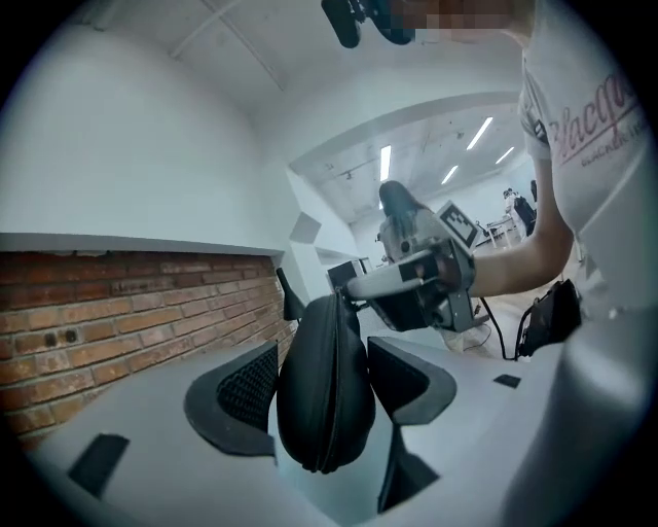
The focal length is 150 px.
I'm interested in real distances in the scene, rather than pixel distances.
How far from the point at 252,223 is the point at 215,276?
1.197ft

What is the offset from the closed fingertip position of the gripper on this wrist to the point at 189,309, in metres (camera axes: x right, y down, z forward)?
(-0.531, 0.124, 0.352)

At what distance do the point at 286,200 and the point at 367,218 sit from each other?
11.040ft

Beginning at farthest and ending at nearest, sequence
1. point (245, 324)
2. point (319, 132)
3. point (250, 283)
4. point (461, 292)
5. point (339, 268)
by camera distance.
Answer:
point (339, 268) → point (319, 132) → point (250, 283) → point (245, 324) → point (461, 292)

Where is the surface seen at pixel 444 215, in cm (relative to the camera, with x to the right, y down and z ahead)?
(14.4, -5.8, 16.1)

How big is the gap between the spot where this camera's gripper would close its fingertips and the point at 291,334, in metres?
0.973

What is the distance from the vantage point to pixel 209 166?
24.35 inches

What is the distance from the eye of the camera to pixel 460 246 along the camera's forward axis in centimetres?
14.8

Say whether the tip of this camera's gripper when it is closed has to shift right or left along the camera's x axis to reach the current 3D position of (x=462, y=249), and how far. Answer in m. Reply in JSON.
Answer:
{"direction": "right", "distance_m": 0.148}

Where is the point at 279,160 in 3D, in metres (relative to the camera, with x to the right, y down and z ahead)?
(-0.400, -0.845, 1.115)

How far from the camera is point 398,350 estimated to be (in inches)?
3.17

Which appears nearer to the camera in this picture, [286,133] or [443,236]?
[443,236]

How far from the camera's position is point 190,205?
1.569 feet

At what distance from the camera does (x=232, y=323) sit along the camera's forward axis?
0.615 meters

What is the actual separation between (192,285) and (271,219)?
28.10 inches

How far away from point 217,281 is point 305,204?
0.852 m

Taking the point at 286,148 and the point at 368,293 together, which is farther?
the point at 286,148

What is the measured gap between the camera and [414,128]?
1.789 meters

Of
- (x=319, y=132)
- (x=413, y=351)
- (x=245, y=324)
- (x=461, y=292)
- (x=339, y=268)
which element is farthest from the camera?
(x=339, y=268)

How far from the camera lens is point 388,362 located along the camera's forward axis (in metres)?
0.080

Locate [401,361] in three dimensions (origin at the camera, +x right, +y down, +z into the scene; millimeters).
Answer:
(39, 53, 70)

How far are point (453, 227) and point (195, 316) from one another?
30.46 inches

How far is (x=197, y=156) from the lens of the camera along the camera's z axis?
1.806 feet

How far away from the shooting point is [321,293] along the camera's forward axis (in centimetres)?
119.4

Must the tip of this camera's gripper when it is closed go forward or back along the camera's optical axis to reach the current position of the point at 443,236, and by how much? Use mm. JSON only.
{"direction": "forward", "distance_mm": 50}

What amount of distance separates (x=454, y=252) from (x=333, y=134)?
1.275 m

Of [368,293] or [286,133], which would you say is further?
[286,133]
